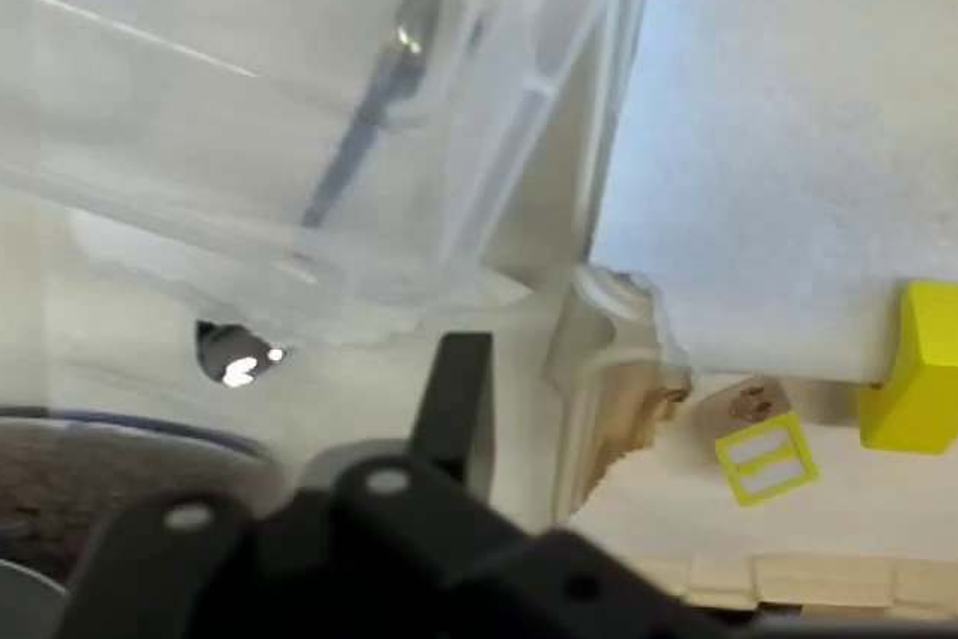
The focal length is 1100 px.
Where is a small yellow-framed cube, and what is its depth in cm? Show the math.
Position in the image: (767, 457)
Edge pixels: (727, 476), (806, 443)
Size in the image = √((806 − 727)² + (476 − 443)²) = 86 px
Physical size ≈ 3.3 cm
Distance = focal length × physical size ÷ size in the image = 1100 × 3.3 ÷ 86 = 42.2 cm
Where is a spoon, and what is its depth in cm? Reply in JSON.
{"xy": [366, 107], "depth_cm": 34.1}
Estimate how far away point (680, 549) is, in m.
0.451
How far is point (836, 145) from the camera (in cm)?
33.3
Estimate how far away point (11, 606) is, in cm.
32.1
